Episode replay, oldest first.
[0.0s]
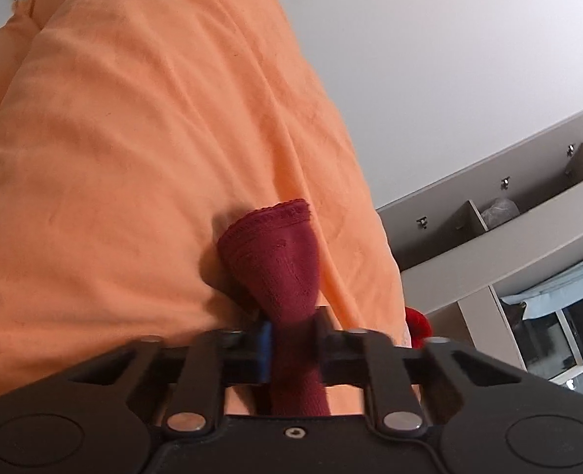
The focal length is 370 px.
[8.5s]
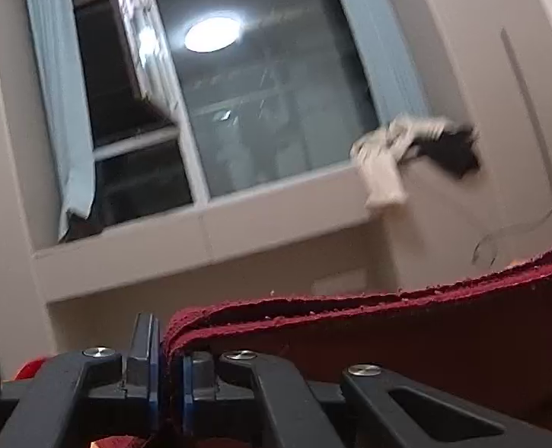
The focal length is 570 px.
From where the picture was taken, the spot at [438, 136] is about 216.8cm away.
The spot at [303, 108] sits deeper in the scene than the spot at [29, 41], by 40.9cm.
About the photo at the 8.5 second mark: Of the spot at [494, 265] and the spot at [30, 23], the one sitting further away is the spot at [30, 23].
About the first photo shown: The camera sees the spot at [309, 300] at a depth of 13.5cm.
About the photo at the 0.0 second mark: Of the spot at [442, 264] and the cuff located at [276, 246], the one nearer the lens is the cuff located at [276, 246].
